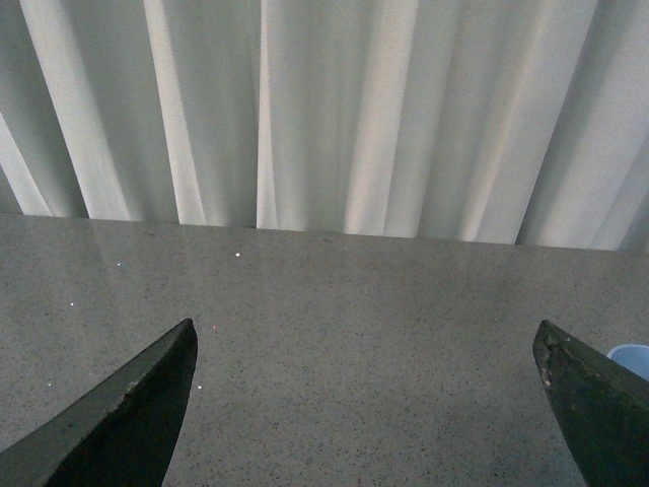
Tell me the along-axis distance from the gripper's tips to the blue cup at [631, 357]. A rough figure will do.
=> Roughly 0.17 m
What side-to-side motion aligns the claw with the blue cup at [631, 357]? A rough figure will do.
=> Right by 0.25 m
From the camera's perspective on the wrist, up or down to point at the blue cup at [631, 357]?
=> Down
